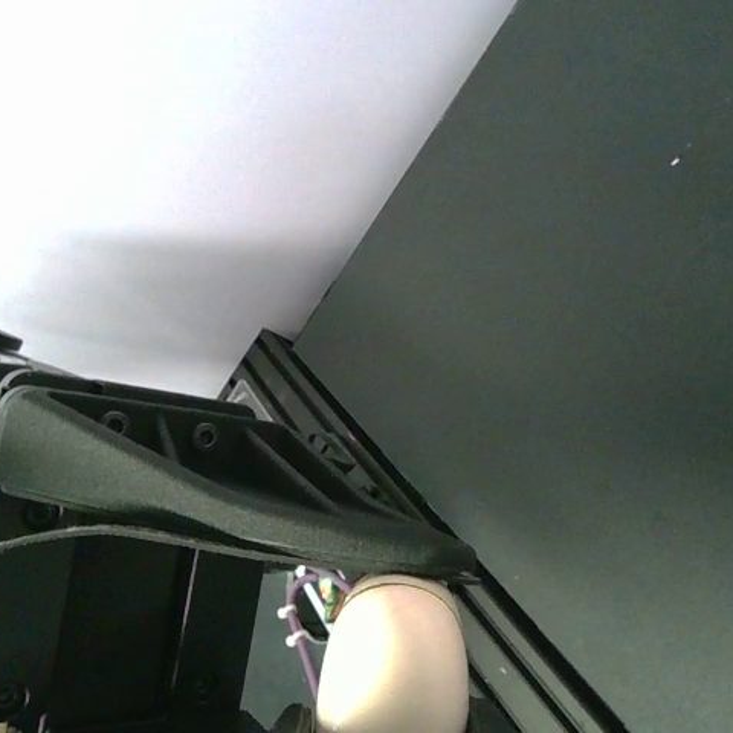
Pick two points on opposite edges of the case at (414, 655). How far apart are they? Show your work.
True span ≈ 2.3 cm
Opposite edges: (326, 655), (466, 655)
Span in pixels = 466 - 326 = 140 px
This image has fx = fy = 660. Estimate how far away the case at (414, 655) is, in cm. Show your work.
Distance = focal length * true span / span in pixels = 660 * 2.3 / 140 = 10.8 cm
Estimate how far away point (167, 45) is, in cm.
56.6
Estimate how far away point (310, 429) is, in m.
0.645
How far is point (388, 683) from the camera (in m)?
0.102
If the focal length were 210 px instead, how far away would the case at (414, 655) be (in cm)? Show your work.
Distance = focal length * true span / span in pixels = 210 * 2.3 / 140 = 3.4 cm
